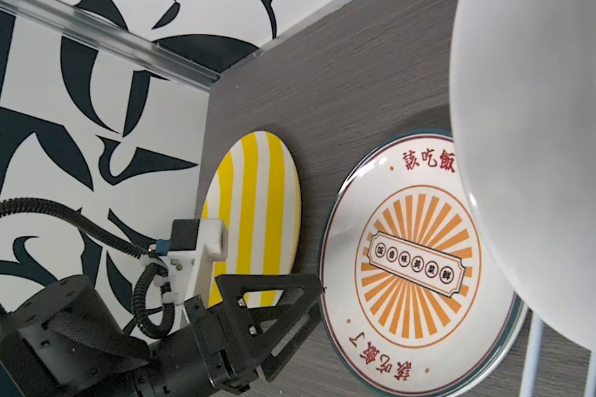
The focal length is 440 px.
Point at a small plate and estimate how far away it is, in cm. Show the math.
Location: (421, 305)
Edges: (359, 164), (458, 394)
Size in pixels = √((458 − 359)² + (394 − 164)²) = 250 px
True size ≈ 20.5 cm
Depth = focal length × true size / size in pixels = 440 × 20.5 / 250 = 36.1 cm
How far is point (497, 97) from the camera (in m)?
0.14
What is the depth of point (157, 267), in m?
0.38
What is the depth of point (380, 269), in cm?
39.4
